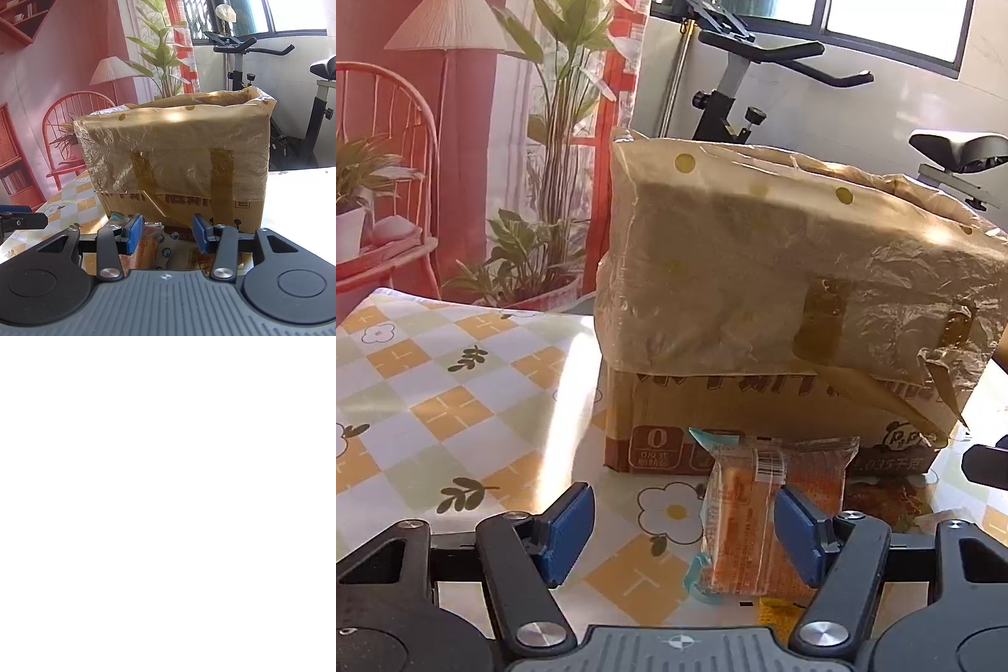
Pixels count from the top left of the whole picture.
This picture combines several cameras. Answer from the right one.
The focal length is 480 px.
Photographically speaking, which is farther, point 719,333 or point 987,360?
point 987,360

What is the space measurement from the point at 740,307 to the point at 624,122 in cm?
93.0

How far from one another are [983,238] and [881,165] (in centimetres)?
109.4

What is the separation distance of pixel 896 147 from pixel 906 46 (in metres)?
0.391

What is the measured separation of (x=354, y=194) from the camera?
62.4 centimetres

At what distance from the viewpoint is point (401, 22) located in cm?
54.0

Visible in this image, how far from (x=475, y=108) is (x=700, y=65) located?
3.252 ft

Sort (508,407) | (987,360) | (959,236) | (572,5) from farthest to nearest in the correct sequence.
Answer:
(572,5), (508,407), (987,360), (959,236)

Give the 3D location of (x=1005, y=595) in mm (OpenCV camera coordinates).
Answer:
(55, 41, 56)

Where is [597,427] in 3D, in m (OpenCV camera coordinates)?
(-0.061, 0.074, 0.385)

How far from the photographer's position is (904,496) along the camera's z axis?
34.6cm

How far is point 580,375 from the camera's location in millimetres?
444

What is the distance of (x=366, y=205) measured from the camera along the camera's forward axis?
0.651 metres

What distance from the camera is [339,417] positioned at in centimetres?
33.8

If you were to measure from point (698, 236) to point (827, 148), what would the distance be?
122.9 cm

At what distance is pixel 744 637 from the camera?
0.184 ft

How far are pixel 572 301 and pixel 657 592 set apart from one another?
97.4cm

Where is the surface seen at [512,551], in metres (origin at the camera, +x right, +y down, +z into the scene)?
(-0.031, 0.041, 0.081)

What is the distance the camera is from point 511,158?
2.821ft

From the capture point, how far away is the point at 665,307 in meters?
0.272

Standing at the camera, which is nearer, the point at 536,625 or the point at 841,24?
the point at 536,625

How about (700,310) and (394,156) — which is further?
(394,156)

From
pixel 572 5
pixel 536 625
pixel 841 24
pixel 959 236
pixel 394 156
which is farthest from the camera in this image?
pixel 841 24
